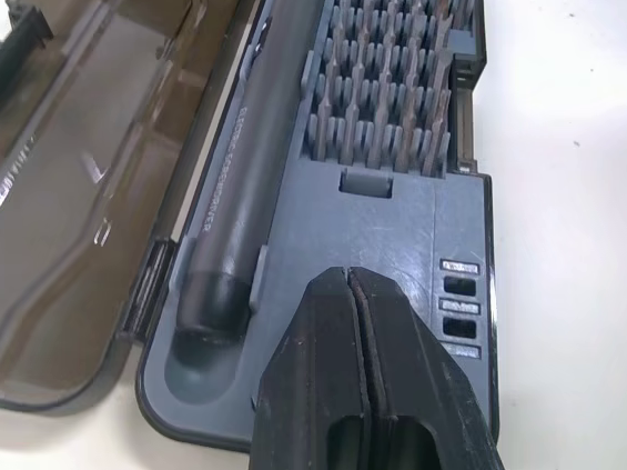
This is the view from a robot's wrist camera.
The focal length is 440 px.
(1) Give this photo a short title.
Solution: Gripper Over a Screwdriver Kit
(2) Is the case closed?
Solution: No, it's open.
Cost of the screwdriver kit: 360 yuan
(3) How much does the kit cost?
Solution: The kit costs 360 yuan.
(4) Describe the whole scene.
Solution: An open dark grey case lies on a white surface, with a see-through brownish lid to the left. Inside are a dark electric screwdriver and rows of metal bits. A black two-fingered gripper reaches in from the bottom of the view.
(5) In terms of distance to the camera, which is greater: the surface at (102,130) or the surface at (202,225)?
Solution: The surface at (102,130)
